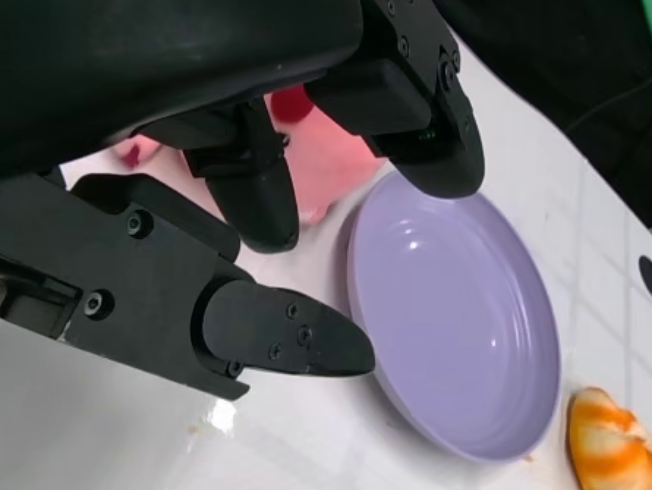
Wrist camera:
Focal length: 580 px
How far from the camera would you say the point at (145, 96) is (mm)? ~64 mm.
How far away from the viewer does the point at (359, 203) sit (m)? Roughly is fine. ~0.38 m.
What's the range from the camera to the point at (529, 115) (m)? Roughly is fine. ~0.61 m.
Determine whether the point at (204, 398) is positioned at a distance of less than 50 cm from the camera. Yes.
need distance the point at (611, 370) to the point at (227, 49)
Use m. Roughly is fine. ~0.54 m.
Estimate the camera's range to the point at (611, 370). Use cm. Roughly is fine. ~52 cm.
